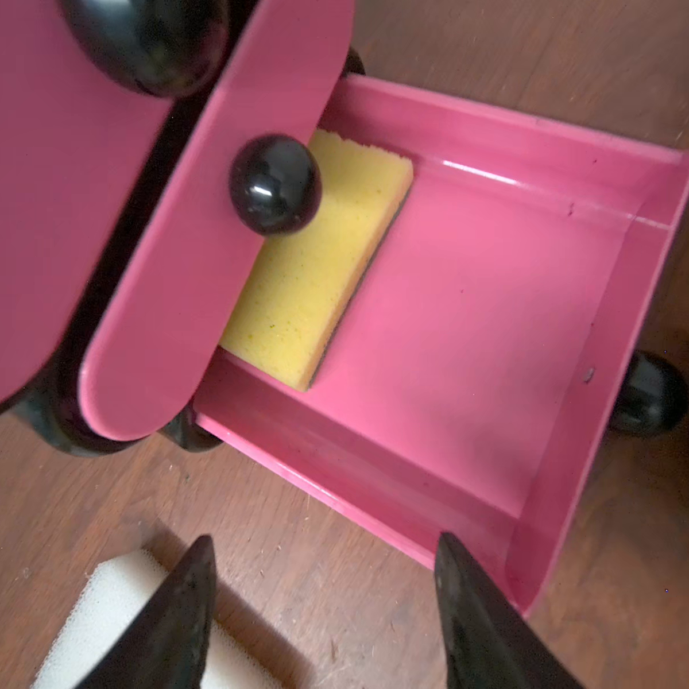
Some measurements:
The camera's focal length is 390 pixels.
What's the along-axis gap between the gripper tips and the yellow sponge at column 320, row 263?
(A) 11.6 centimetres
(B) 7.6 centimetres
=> A
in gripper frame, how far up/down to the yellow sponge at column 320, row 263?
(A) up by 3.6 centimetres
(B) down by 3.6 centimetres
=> A
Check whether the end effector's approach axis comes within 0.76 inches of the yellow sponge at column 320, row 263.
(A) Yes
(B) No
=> B
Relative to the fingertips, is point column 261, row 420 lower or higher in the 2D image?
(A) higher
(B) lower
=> A
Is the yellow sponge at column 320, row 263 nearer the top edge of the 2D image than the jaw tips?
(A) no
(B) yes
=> B
